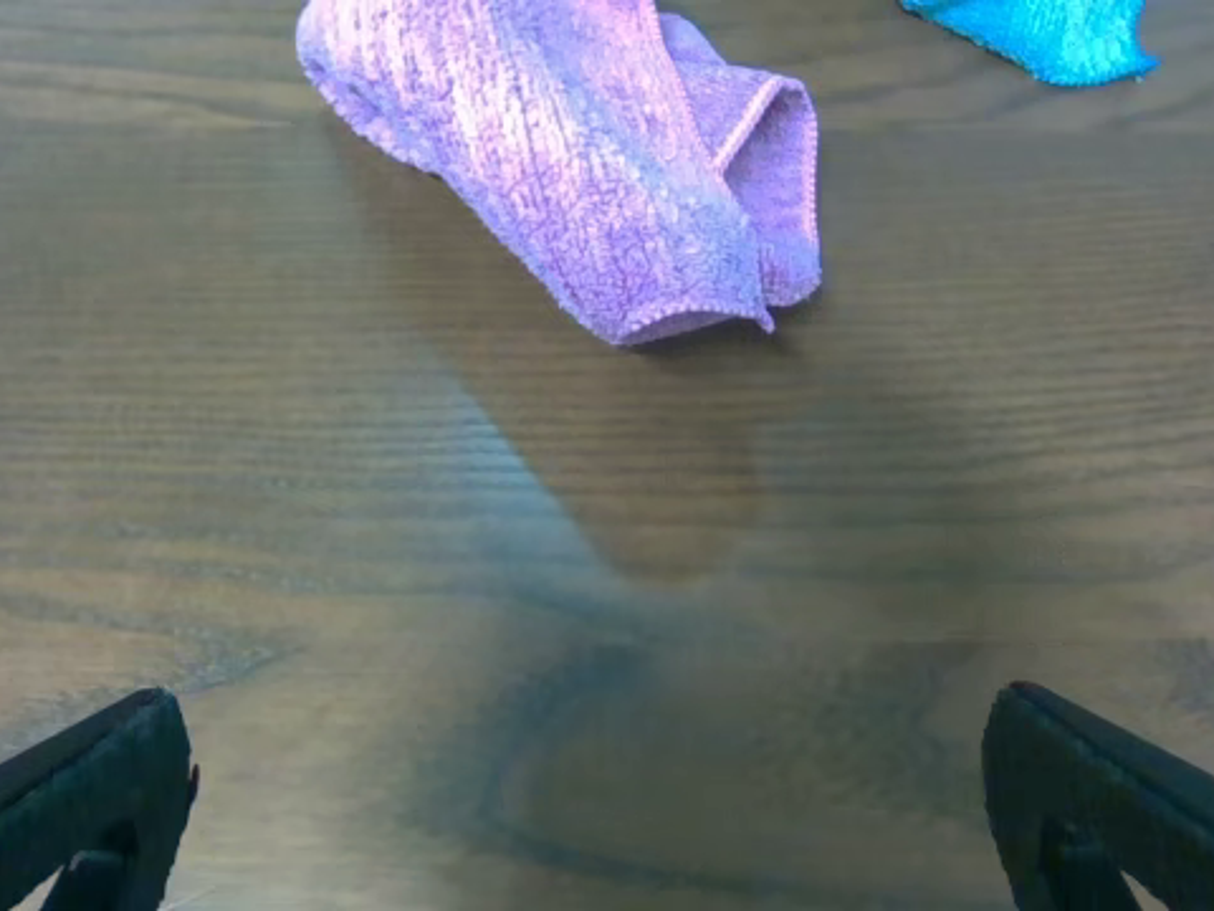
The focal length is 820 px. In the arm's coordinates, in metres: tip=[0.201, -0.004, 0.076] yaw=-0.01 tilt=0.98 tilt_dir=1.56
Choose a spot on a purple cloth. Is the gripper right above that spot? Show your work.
Purple cloth: at (620, 148)
Going straight down, the gripper lands at: (567, 842)
Gap right in the image ≈ 0.010 m
Gap up in the image ≈ 0.141 m
Image right, in the arm's axes = (cos(yaw), sin(yaw)) = (cos(-0.01), sin(-0.01)) = (1.000, -0.010)
Image up, in the arm's axes = (-sin(yaw), cos(yaw)) = (0.010, 1.000)
Move = gap right × image right + gap up × image up = 0.010 × (1.000, -0.010) + 0.141 × (0.010, 1.000) = (0.011, 0.141) m
New position = tip + move = (0.201, -0.004) + (0.011, 0.141) = (0.212, 0.137) m
Distance to move = √(0.011² + 0.141²) = 0.141 m
Lined up (within 0.02 m)? 0.141 ≥ 0.02, so no
